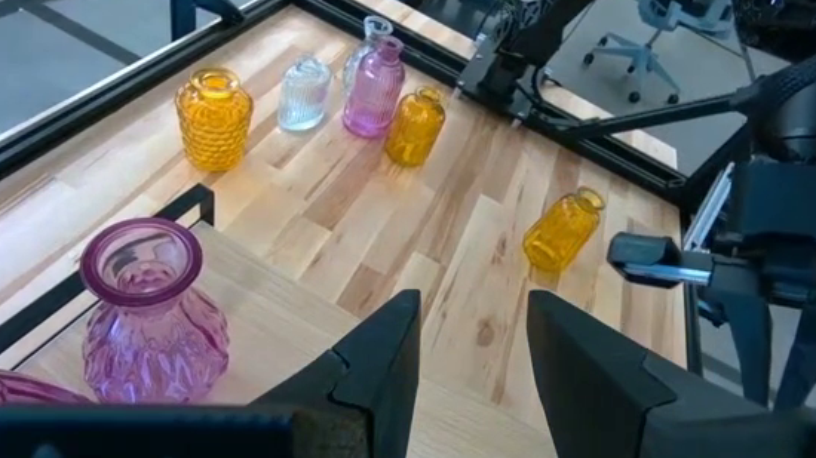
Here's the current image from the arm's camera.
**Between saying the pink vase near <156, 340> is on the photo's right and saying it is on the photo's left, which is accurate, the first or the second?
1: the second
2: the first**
1

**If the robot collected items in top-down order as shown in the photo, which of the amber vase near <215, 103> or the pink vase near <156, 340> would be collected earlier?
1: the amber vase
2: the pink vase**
1

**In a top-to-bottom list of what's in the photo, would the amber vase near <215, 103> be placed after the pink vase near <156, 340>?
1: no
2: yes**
1

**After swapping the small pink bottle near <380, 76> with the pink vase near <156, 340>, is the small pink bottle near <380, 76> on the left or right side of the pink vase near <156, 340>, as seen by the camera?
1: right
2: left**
2

